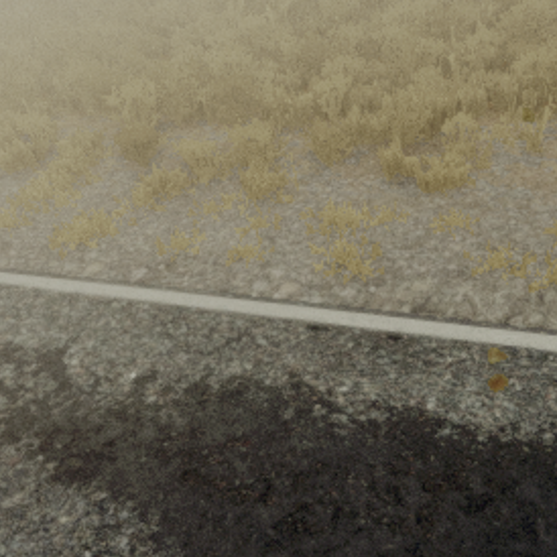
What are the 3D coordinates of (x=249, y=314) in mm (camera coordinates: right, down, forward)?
(-219, 286, 5016)

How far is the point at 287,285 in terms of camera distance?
5429 mm

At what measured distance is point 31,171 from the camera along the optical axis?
8273mm

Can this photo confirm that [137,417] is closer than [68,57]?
Yes

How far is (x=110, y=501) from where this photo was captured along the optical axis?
12.4 ft

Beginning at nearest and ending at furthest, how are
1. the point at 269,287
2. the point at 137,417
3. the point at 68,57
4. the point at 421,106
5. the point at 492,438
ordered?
the point at 492,438 < the point at 137,417 < the point at 269,287 < the point at 421,106 < the point at 68,57

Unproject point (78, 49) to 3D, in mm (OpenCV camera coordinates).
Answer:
(-3098, -3529, 10520)

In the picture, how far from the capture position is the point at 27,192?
24.9 ft

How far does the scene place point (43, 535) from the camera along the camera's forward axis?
12.0 ft

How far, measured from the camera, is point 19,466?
162 inches

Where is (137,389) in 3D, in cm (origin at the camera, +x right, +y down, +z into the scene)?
(-97, 78, 452)

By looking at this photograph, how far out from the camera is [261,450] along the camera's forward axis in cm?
387

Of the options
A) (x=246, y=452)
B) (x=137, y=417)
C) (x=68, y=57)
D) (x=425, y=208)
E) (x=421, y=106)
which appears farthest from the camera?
(x=68, y=57)

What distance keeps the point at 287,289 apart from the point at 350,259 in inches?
24.3

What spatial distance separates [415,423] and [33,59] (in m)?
10.1

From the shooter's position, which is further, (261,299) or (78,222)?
(78,222)

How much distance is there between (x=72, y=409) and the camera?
14.7 feet

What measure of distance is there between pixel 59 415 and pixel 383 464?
7.35 ft

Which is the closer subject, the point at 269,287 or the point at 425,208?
the point at 269,287

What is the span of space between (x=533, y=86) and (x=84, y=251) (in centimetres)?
519

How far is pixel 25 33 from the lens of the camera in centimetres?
1279

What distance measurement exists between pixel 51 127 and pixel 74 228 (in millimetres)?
3124

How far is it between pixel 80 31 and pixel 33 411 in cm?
877
